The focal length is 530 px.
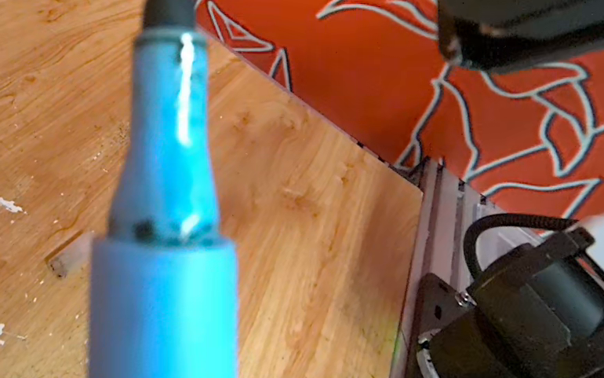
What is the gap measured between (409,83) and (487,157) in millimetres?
123

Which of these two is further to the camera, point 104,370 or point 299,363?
point 299,363

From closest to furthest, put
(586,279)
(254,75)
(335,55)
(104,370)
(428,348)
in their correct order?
(104,370), (586,279), (428,348), (254,75), (335,55)

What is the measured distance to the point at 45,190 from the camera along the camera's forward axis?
35.9cm

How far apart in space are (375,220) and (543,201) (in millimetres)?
261

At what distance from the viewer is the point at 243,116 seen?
56.7cm

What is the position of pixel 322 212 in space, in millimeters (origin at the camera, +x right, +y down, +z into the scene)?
(14, 18, 537)

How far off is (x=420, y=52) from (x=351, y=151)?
146 millimetres

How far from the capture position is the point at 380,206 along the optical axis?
60.2 centimetres

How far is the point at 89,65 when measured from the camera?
0.475 m

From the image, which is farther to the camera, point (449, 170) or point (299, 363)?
point (449, 170)

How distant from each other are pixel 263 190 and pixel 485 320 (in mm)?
190

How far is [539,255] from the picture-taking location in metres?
0.402

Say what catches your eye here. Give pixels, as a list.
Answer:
- blue pen (159, 362)

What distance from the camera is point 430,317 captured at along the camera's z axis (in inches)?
20.32

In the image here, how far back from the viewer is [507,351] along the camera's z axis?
42.9cm

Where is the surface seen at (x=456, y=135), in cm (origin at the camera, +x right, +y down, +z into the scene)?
(17.5, -6.6, 72.7)

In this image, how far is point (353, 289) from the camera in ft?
1.616
